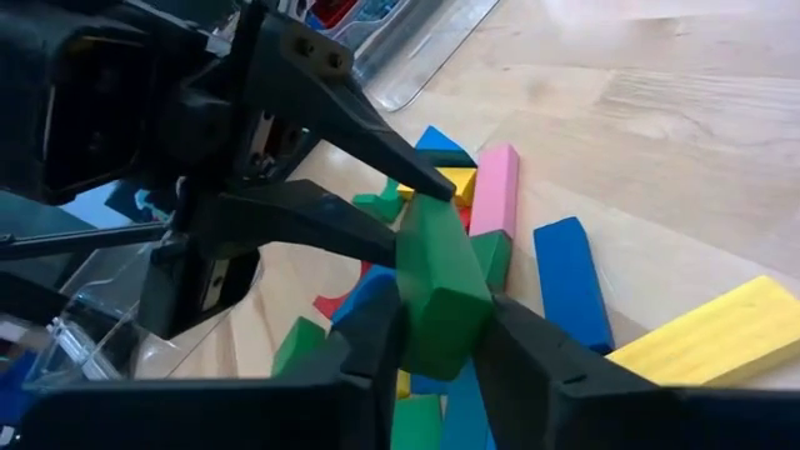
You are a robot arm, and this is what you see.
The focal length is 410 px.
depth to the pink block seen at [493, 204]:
256 millimeters
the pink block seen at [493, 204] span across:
27 millimeters
